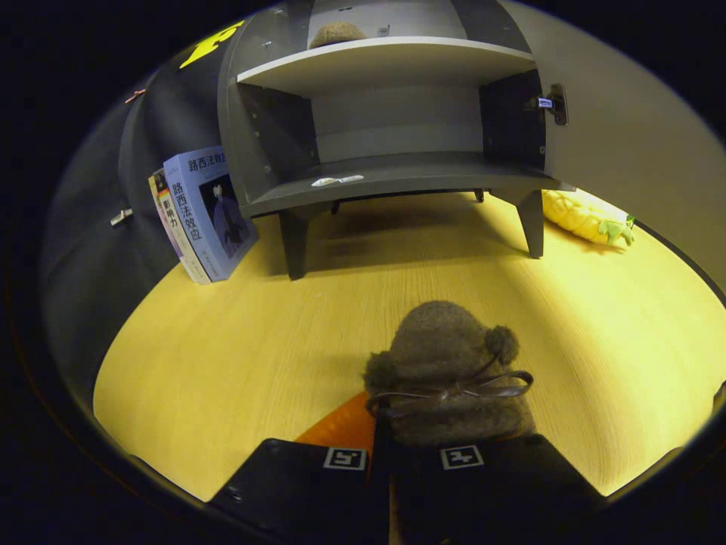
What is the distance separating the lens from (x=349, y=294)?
11.49 inches

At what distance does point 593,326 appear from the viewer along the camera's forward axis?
16.1 cm

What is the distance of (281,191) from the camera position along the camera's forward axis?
266 mm

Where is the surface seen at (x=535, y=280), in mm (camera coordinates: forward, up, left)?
(240, -9, -201)

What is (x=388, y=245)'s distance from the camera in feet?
1.219

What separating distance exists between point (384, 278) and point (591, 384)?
26.3 centimetres

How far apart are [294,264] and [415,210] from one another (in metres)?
0.277

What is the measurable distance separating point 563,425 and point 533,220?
264mm

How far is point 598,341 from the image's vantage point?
0.146m

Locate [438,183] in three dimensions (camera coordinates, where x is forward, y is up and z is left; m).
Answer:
(0.216, 0.099, -0.069)

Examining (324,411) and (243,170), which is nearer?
(324,411)

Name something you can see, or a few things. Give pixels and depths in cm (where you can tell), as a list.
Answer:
- yellow pineapple toy (583, 218): 26.0 cm
- fuzzy brown shoe (444, 363)
- grey shoe cabinet (383, 121): 41.3 cm
- yellow wooden table (232, 355): 23.9 cm

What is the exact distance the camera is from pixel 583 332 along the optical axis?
161mm

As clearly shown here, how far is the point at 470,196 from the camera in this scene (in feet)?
1.690

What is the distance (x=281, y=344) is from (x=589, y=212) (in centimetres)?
47.8

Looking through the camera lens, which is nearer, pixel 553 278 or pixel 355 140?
pixel 553 278

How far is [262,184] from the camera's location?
28.0cm

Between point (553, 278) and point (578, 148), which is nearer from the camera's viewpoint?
point (578, 148)
